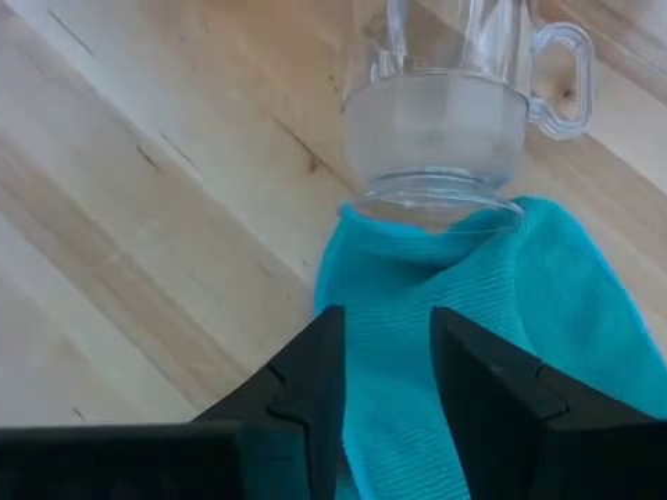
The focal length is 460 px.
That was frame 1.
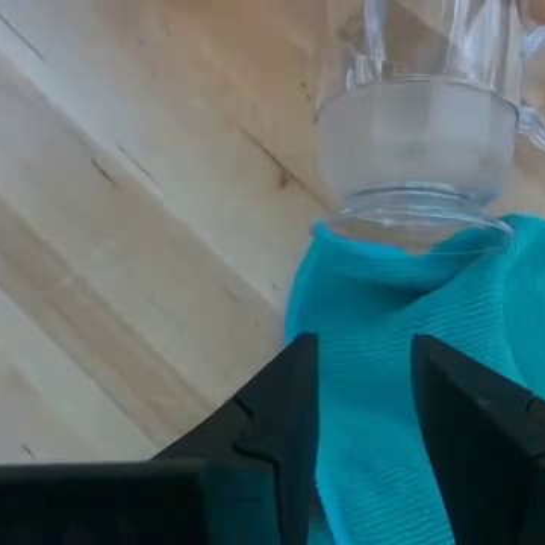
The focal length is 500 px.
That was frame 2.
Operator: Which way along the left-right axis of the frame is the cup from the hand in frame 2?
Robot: right
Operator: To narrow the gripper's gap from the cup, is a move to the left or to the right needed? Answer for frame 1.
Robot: right
